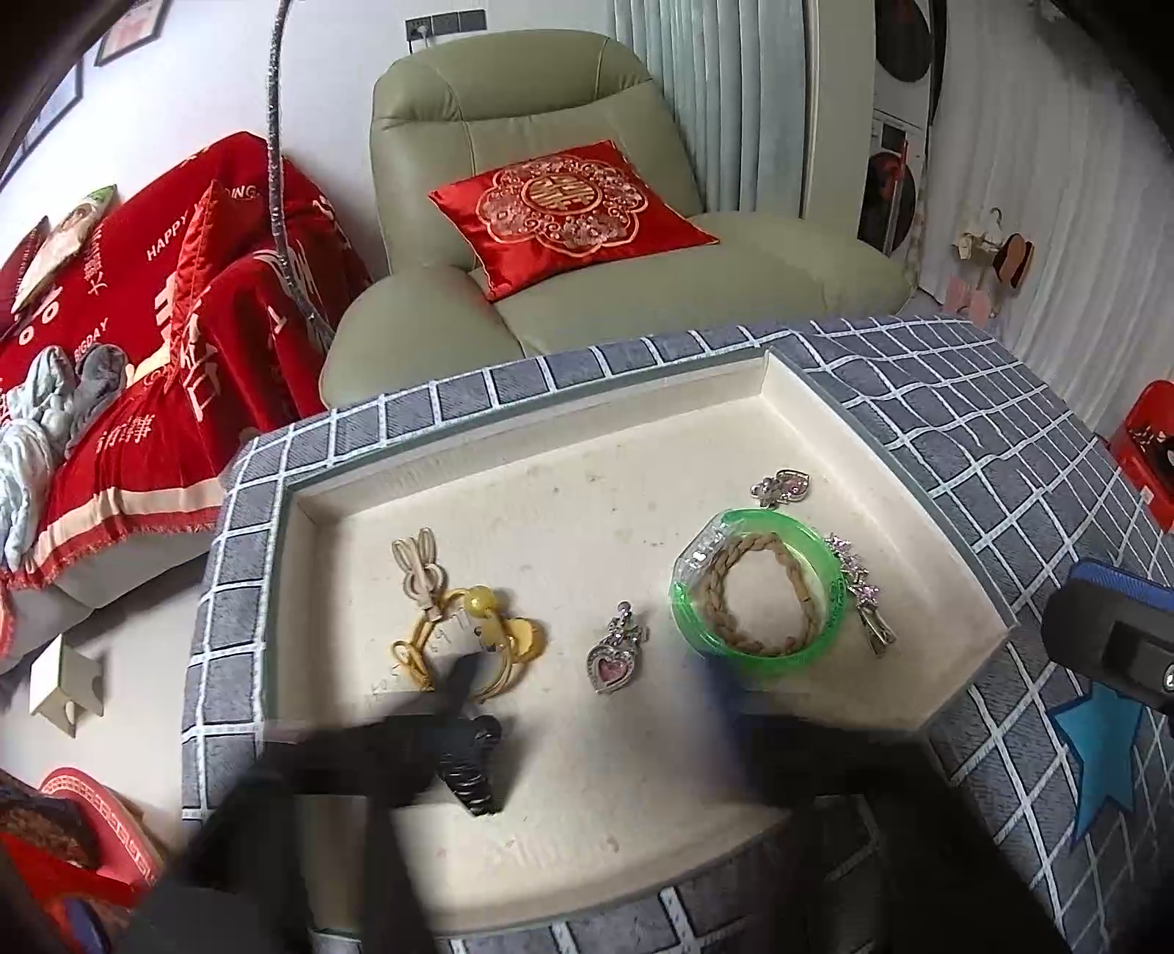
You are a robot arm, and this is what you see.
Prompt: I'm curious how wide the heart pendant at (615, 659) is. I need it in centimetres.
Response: 1.7 cm.

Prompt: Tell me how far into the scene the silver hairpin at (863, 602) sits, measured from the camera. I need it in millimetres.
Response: 169 mm.

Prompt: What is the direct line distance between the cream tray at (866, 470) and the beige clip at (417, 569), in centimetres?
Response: 22.8 cm.

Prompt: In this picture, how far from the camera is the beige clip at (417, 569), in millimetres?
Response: 198 mm.

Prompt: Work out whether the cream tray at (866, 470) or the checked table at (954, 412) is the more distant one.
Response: The checked table.

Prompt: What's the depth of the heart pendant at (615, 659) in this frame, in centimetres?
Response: 16.3 cm.

